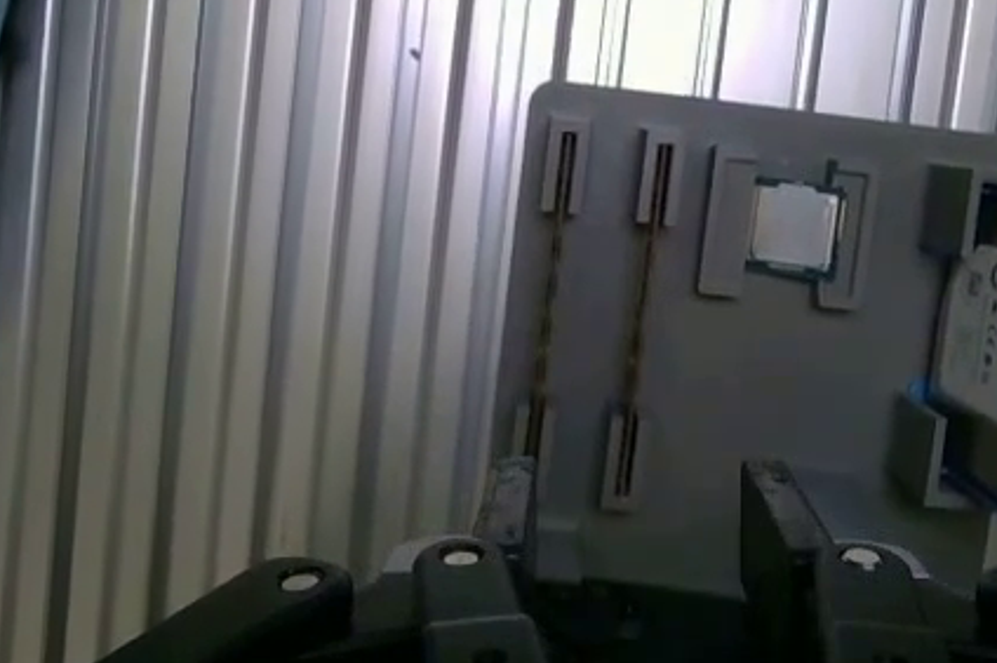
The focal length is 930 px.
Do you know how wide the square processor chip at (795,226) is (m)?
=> It measures about 0.03 metres.
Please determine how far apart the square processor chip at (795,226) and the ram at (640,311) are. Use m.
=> roughly 0.07 metres
